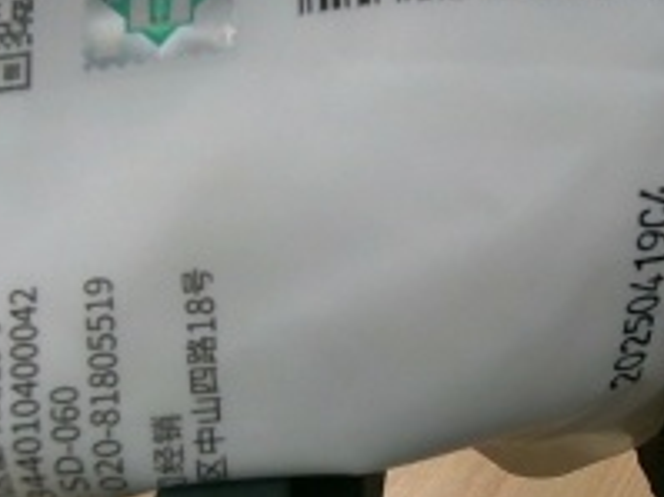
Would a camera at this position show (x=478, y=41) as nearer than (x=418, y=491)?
Yes

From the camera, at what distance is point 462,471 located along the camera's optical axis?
0.722ft

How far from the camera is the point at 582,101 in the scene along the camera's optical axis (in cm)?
5.6

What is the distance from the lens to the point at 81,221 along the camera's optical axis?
0.06 meters

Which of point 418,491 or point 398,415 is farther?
point 418,491

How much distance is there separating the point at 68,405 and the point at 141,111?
0.078 feet

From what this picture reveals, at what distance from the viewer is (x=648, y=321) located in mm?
61

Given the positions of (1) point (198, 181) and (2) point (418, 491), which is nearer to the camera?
(1) point (198, 181)

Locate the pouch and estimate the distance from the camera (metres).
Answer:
(285,215), 0.058 metres

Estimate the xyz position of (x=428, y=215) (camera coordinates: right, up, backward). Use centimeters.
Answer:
(0.8, 0.3, -5.7)

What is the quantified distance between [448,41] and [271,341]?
27 mm

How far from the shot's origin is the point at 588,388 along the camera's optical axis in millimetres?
63

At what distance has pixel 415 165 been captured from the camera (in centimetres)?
5.7

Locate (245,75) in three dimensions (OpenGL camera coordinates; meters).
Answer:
(-0.006, 0.013, -0.059)

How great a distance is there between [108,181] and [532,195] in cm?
3.3

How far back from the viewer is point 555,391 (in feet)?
0.20

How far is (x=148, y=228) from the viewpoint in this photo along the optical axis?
5.9 cm

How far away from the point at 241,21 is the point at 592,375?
4.2 cm
